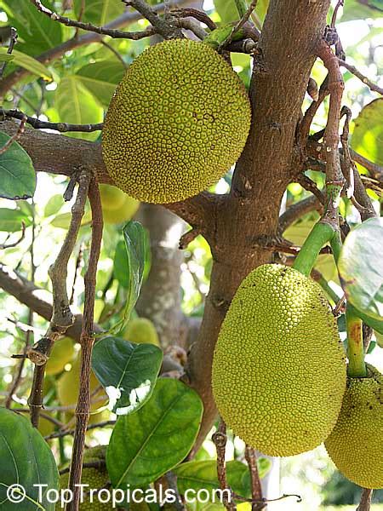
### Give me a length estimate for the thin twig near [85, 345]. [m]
Around 0.581 m, longest side.

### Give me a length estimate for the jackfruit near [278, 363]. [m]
Around 0.320 m, longest side.

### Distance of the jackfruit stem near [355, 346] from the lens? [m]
The jackfruit stem near [355, 346] sits about 1.767 m away.

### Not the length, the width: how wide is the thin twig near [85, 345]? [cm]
2.3 cm or so.

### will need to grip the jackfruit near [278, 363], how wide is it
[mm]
roughly 222 mm

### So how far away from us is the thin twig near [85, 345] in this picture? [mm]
It's about 1723 mm away.

